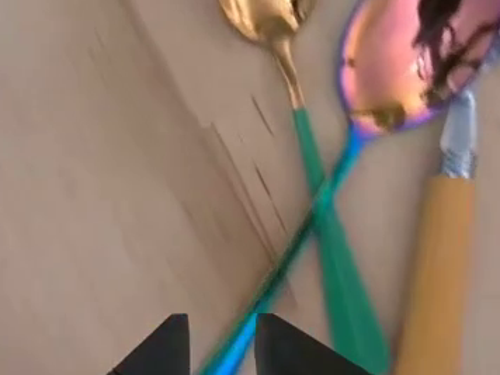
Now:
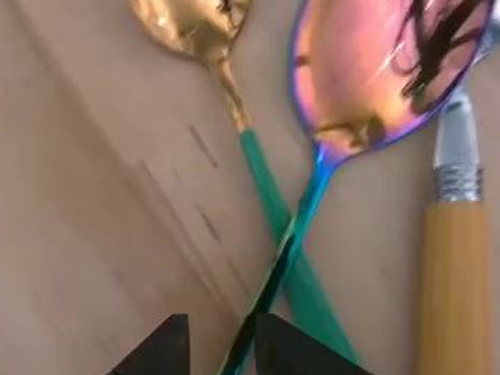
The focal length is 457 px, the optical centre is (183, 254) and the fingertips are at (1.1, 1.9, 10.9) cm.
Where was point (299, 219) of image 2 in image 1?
[332, 181]
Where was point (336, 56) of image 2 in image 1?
[377, 54]
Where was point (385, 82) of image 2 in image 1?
[410, 81]
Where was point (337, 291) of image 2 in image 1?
[355, 237]
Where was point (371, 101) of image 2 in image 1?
[398, 95]
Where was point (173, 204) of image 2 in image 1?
[234, 160]
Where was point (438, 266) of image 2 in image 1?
[433, 225]
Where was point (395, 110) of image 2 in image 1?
[415, 104]
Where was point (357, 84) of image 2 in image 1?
[389, 81]
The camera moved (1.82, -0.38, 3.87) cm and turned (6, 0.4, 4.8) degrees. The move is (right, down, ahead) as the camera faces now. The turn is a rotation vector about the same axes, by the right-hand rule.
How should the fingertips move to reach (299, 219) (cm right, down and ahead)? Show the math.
In image 1: (332, 181)
Lens distortion: small
With the camera's turn undone = (332, 181) rotated by (-6, -0.4, -4.8) degrees = (322, 218)
Parallax in x = 322 - 299 = 23 px
Pixels from centre = 322 - 183 = 139 px
Depth = (focal length · move right - pixels from centre · move ahead) / parallax = (457 · 1.82 - 139 · 3.87) / 23 = (831.74 - 537.93) / 23 = 293.81 / 23 = 12.8 cm
Right of the camera = (x - centre x) · depth / focal length = (299 - 183) · 12.8 / 457 = 3.2 cm
Down from the camera = (y - centre y) · depth / focal length = (219 - 254) · 12.8 / 457 = -1.0 cm
From the fingertips = (right, down, depth) - fingertips = (3.2, -1.0, 12.8) - (1.1, 1.9, 10.9) = (2.1, -2.9, 1.9) cm
Is that point where the fingertips would close? no
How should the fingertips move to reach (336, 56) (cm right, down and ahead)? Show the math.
In image 1: (377, 54)
Lens distortion: small
With the camera's turn undone = (377, 54) rotated by (-6, -0.4, -4.8) degrees = (351, 95)
Parallax in y = 95 - 56 = 39 px
Pixels from centre = 95 - 254 = -159 px
Depth = (focal length · move down - pixels from centre · move ahead) / parallax = (457 · (-0.38) - (-159) · 3.87) / 39 = (-173.66 - (-615.33)) / 39 = 441.67 / 39 = 11.3 cm
Right of the camera = (x - centre x) · depth / focal length = (336 - 183) · 11.3 / 457 = 3.8 cm
Down from the camera = (y - centre y) · depth / focal length = (56 - 254) · 11.3 / 457 = -4.9 cm
From the fingertips = (right, down, depth) - fingertips = (3.8, -4.9, 11.3) - (1.1, 1.9, 10.9) = (2.7, -6.8, 0.4) cm
Is that point where the fingertips would close? no
